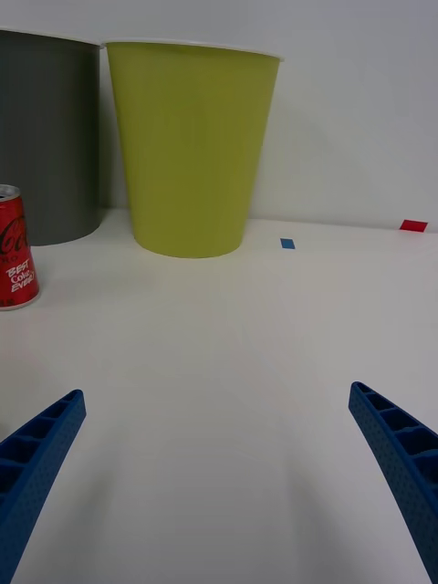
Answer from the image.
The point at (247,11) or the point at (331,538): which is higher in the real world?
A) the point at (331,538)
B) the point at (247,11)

B

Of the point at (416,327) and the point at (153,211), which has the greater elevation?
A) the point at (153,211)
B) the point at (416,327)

A

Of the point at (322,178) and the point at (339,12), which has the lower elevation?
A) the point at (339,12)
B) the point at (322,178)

B

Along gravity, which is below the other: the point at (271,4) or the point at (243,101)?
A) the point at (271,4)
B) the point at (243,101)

B

